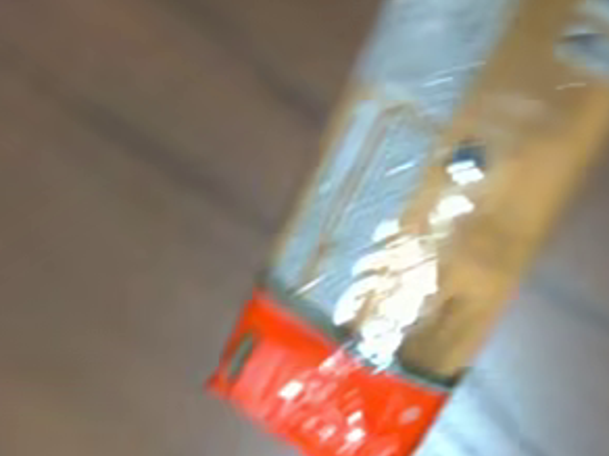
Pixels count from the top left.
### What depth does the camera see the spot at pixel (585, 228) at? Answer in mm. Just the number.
236

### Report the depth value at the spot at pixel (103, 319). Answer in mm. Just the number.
319

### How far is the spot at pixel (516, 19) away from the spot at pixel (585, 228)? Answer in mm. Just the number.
79

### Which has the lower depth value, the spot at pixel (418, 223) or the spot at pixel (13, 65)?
spot at pixel (418, 223)

